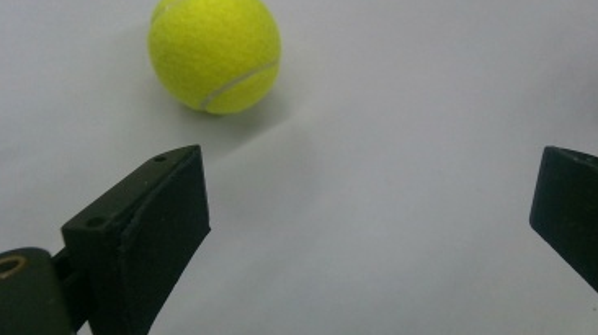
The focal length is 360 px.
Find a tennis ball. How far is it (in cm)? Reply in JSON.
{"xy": [214, 44], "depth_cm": 15.4}
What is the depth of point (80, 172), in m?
0.178
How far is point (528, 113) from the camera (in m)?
0.264
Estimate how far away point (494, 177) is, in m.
0.231
